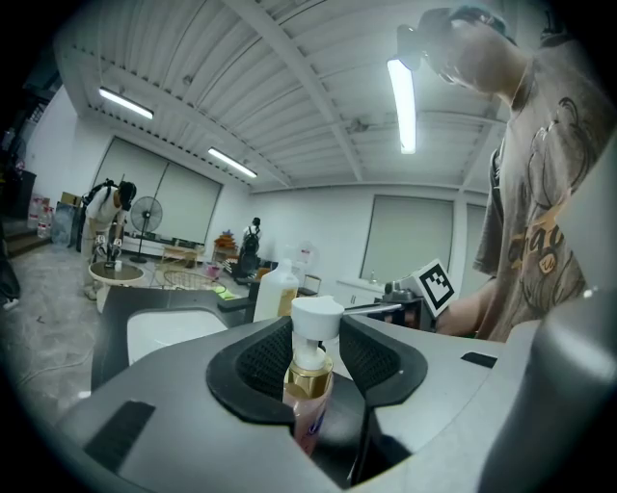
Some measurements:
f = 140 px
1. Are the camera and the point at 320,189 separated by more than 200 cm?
yes
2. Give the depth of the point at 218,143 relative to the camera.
252.2 cm.
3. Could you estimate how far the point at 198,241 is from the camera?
Close to 370.4 cm.
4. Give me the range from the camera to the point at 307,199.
Roughly 365.0 cm.
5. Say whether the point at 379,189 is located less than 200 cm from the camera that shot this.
no
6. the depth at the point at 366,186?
It's about 303.0 cm away.
